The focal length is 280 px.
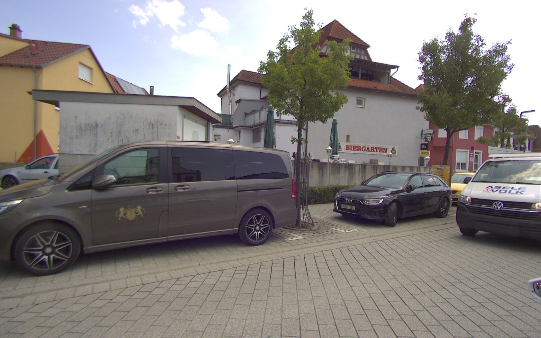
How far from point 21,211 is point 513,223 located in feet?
28.7

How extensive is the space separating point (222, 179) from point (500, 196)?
19.3 feet

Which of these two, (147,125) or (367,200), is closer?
(367,200)

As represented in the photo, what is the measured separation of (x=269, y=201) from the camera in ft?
18.1

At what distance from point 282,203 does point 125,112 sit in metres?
5.81

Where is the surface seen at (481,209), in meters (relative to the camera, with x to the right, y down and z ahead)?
(4.83, 0.85, 6.40)

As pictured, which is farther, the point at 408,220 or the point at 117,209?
the point at 408,220

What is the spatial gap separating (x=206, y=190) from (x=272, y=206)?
144cm

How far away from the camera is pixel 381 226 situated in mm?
7285

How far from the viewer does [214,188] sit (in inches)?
190

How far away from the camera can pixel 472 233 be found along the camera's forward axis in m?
6.69

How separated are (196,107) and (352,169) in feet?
26.6

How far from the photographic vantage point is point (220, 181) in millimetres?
4962

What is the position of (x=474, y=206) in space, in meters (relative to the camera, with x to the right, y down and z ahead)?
(4.72, 0.79, 6.50)

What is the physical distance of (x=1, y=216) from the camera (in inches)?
139

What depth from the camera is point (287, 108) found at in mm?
6870

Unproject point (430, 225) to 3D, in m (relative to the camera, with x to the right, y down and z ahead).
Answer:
(4.39, 1.46, 7.73)

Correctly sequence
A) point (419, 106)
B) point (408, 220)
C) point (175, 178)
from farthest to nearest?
point (419, 106) → point (408, 220) → point (175, 178)

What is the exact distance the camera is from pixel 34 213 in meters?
3.66

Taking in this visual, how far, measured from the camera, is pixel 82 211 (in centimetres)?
392

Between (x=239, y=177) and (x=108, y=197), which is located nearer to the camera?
(x=108, y=197)

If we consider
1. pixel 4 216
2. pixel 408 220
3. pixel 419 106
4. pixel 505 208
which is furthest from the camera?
pixel 419 106

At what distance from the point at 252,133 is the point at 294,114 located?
54.3 ft
